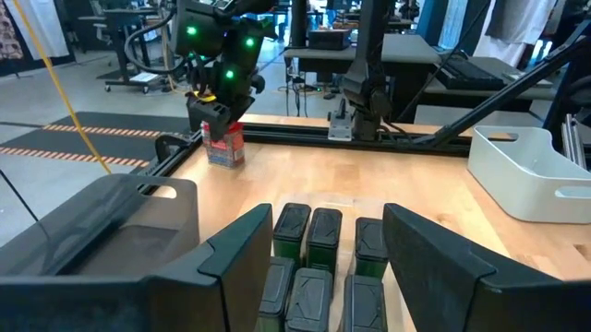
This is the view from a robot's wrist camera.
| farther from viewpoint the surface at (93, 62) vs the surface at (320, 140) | the surface at (93, 62) |
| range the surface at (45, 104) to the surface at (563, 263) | 185.4 in |
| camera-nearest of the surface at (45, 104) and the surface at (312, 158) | the surface at (312, 158) |
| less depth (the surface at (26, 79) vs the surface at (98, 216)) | the surface at (98, 216) |
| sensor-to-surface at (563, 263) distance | 14.7 in |
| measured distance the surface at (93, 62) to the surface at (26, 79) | 45.1 in |
